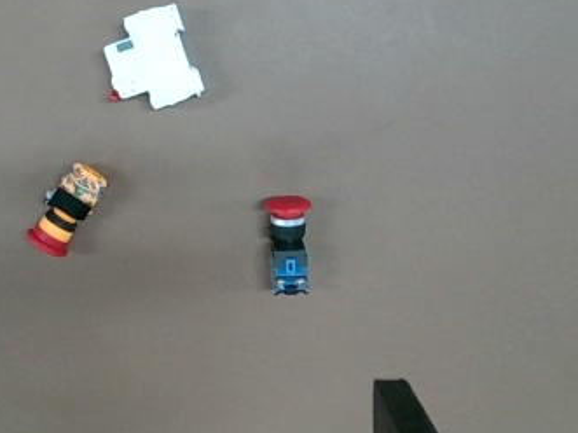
[INFO] claw tip to the red-capped button near column 287, row 206 distance: 396 mm
